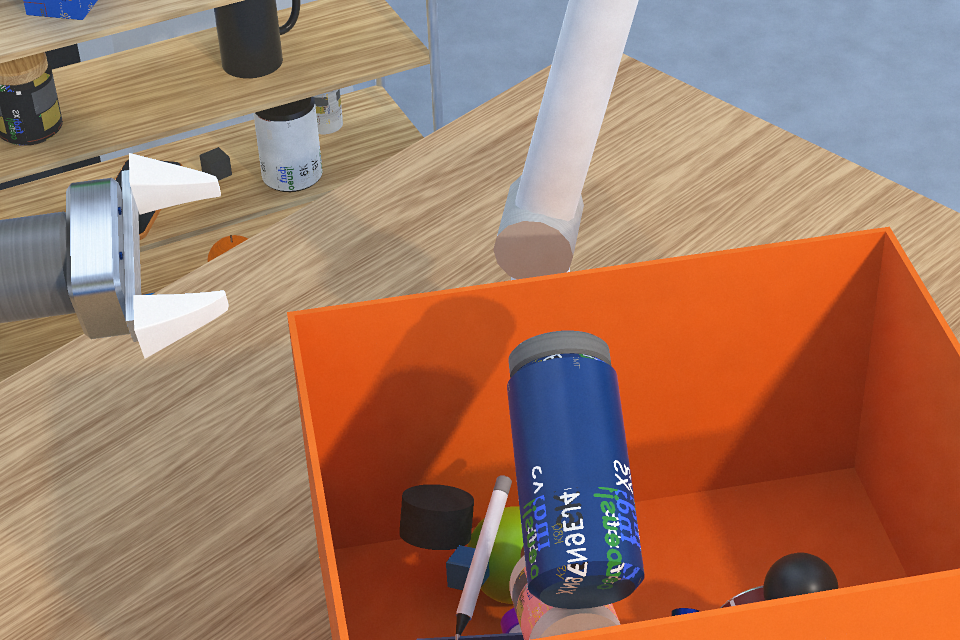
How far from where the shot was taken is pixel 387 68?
217.1 cm

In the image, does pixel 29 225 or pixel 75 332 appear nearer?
pixel 29 225

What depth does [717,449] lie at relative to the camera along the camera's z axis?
1.315 metres

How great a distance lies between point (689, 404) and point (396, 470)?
20.8cm

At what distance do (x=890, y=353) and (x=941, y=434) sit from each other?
0.295 ft

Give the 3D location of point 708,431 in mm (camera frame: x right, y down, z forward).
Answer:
(161, 79, 1302)

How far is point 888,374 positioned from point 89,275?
0.537 m

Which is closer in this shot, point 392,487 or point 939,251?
point 392,487

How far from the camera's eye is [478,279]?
1.544 meters

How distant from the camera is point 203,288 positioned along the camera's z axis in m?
1.547

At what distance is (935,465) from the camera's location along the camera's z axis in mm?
1185

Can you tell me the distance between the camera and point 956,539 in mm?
1167

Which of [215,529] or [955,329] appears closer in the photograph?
[215,529]

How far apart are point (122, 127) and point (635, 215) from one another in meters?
0.740

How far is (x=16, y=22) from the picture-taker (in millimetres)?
1995

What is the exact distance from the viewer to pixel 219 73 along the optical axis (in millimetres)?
2175

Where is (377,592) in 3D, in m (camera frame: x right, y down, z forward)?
(-0.071, 0.188, 1.276)
